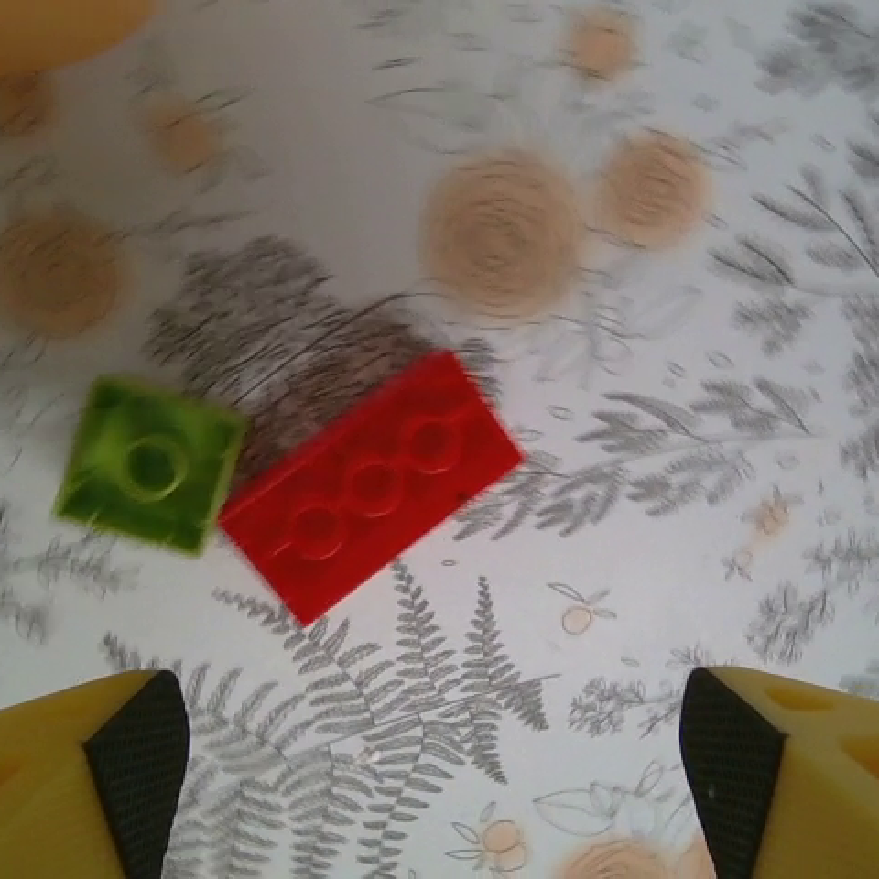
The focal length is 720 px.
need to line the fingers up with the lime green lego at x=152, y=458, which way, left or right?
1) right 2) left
2) left
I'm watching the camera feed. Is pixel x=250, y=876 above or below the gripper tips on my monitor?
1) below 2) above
1) below
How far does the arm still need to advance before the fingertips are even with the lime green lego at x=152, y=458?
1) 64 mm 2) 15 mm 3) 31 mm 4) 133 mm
1) 64 mm
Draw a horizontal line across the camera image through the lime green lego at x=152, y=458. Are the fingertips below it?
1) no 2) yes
2) yes
